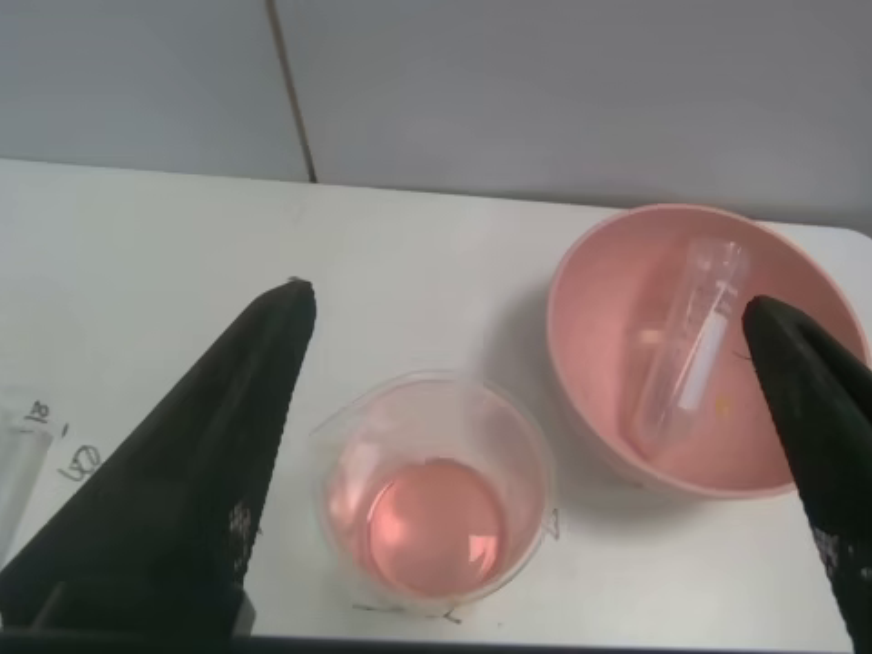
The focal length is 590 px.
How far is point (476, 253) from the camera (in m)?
0.366
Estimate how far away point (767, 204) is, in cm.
39.1
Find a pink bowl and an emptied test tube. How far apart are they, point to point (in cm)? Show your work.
Pink bowl: pixel (614, 284), depth ~ 32.0 cm
Emptied test tube: pixel (703, 307), depth ~ 31.3 cm
Difference across the image ~ 4.8 cm
Depth difference = 32.0 - 31.3 = 0.7 cm
Distance = sqrt(difference across the image**2 + depth difference**2) = sqrt(4.8**2 + 0.7**2) = 4.9 cm
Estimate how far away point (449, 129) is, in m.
0.341
